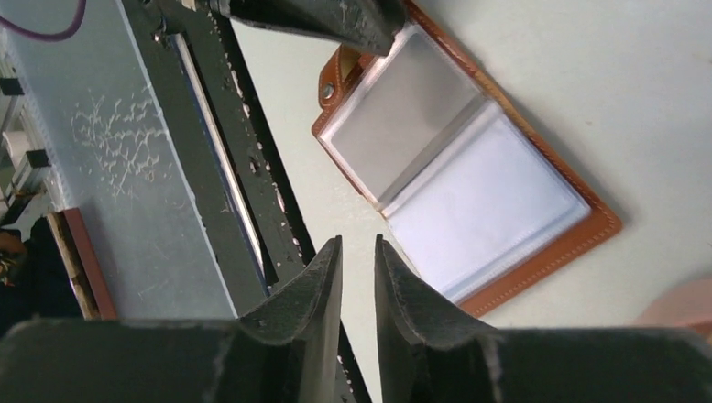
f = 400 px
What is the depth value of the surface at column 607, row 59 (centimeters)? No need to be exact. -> Around 16 cm
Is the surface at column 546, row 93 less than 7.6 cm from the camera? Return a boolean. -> False
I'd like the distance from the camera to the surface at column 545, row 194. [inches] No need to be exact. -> Around 7 in
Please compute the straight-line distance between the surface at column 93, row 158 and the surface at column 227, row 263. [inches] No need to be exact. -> Around 11 in
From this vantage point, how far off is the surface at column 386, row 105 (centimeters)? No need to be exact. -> Around 22 cm
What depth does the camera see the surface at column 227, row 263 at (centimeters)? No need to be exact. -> Around 38 cm
